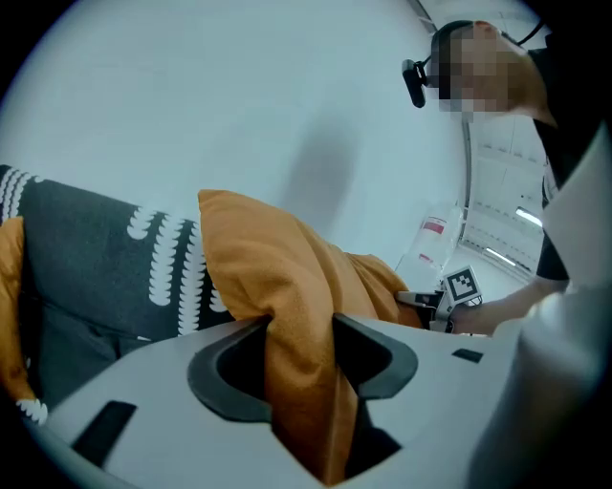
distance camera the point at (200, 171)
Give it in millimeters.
That's 255 mm.
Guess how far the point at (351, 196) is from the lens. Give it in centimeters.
Depth: 47.8 cm.
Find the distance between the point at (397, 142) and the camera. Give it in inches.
Close to 19.2 in.
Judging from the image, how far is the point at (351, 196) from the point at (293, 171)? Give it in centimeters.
About 23.4 cm.
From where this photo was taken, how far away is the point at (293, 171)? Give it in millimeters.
The depth is 354 mm.
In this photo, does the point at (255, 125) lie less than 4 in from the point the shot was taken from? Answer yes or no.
no
